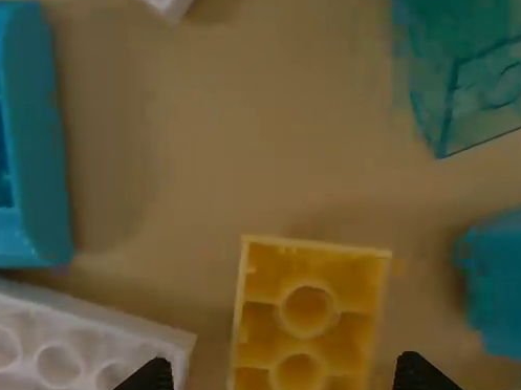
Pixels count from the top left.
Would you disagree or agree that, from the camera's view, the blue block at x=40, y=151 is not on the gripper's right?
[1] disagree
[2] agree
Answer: [2] agree
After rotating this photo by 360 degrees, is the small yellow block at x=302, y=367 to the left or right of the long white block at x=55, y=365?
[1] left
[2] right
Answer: [2] right
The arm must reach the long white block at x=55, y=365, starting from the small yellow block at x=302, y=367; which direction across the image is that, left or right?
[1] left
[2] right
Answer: [1] left
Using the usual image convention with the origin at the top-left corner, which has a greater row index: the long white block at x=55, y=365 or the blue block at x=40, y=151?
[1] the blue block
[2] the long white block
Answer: [2] the long white block
